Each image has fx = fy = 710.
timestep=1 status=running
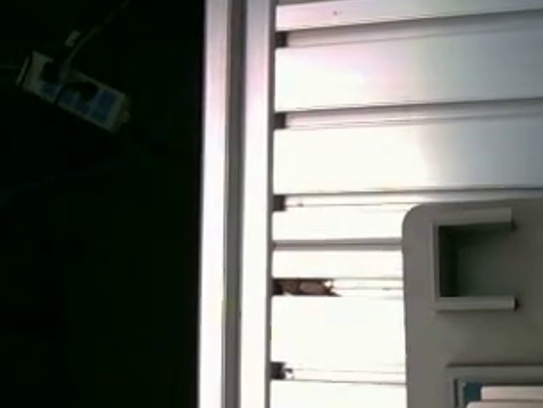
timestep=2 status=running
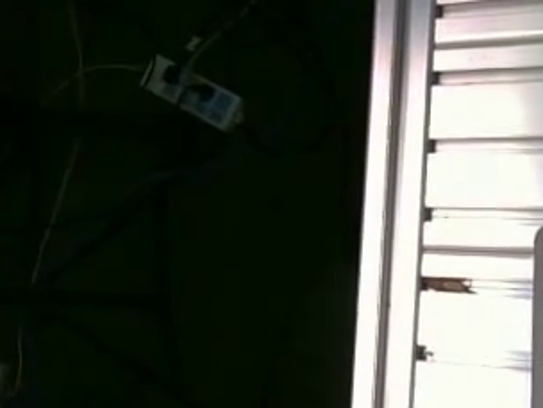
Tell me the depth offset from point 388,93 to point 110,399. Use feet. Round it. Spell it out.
Four feet.

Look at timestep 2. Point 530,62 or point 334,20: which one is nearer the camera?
Point 530,62.

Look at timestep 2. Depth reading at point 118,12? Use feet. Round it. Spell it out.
Five feet.

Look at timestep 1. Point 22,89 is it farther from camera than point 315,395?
Yes.

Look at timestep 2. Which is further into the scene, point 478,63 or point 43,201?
Point 43,201.

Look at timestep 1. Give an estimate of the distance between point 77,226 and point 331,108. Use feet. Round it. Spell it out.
Four feet.

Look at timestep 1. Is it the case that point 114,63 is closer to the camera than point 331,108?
No.

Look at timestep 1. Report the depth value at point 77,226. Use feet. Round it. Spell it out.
Five feet.

